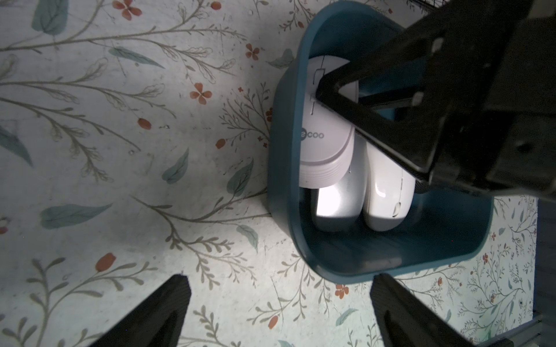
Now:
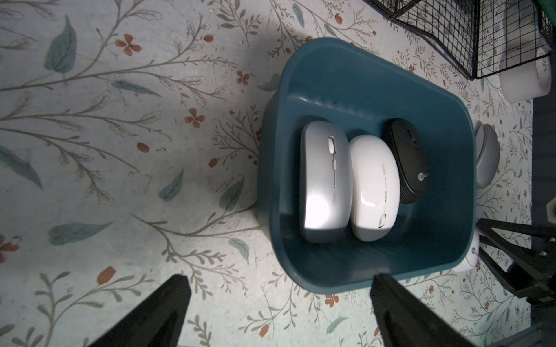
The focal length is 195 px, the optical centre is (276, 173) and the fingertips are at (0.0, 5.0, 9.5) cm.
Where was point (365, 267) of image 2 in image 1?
[377, 258]
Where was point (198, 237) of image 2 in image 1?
[205, 223]
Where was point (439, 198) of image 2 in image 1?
[452, 188]
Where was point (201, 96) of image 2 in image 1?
[208, 70]
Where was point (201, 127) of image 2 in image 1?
[208, 104]
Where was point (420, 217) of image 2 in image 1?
[431, 208]
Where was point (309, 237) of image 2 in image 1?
[321, 226]
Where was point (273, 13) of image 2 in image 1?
out of view
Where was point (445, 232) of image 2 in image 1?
[455, 225]
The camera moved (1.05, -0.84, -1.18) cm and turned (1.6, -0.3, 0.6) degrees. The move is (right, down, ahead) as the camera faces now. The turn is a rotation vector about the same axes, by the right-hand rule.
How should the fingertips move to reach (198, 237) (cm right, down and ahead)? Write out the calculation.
Match in image 1: (205, 223)
Lens distortion: small
Corrected for the turn = (205, 223) rotated by (-1.6, 0.3, -0.6) degrees = (206, 229)
Disparity in x = 206 - 198 = 8 px, too small to triangulate
Depth ≈ 15.6 cm
Right of the camera ≈ -6.3 cm
Down from the camera ≈ 4.8 cm
Offset = (right, down, depth) - fingertips = (-6.3, 4.8, 15.6) - (0.0, 5.0, 9.5) = (-6.3, -0.2, 6.1) cm
If I closed now, would that point be between the fingertips? no
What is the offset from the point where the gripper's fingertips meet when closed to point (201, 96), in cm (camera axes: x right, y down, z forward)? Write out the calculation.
Match in image 1: (208, 70)
Lens distortion: small
Corrected for the turn = (208, 70) rotated by (-1.6, 0.3, -0.6) degrees = (209, 78)
Disparity in y = 78 - 96 = -18 px
Pixels from centre = 78 - 173 = -95 px
Depth = (focal length · move down - pixels from centre · move ahead) / disparity = (195 · (-0.84) - (-95) · (-1.18)) / (-18) = (-163.8 - 112.1) / (-18) = -275.9 / (-18) = 15.3 cm
Right of the camera ≈ -5.9 cm
Down from the camera ≈ -5.7 cm
Offset = (right, down, depth) - fingertips = (-5.9, -5.7, 15.3) - (0.0, 5.0, 9.5) = (-5.9, -10.7, 5.8) cm
If I closed now, would that point be between the fingertips? no
